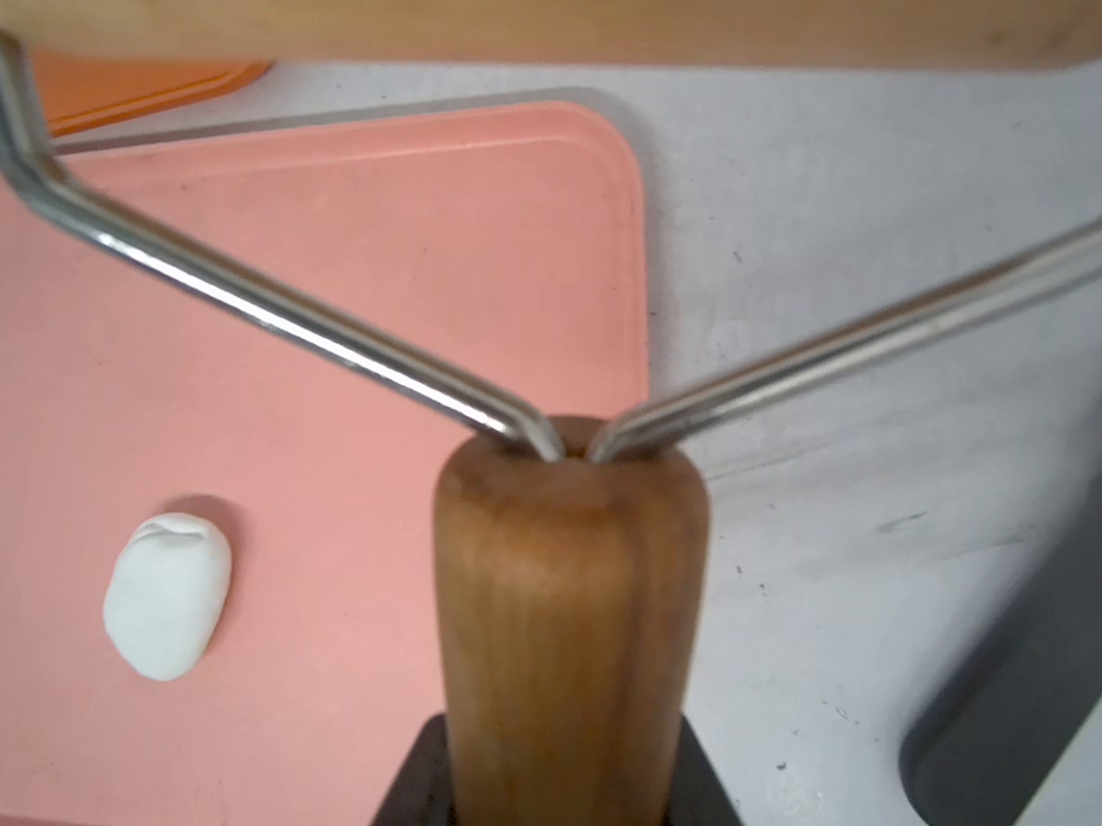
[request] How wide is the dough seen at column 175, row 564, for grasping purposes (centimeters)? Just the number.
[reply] 4.4
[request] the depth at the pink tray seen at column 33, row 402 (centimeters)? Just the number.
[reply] 26.9
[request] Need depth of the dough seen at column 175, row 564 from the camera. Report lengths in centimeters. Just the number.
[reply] 23.9
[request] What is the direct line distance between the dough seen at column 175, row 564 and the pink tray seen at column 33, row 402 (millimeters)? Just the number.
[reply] 103
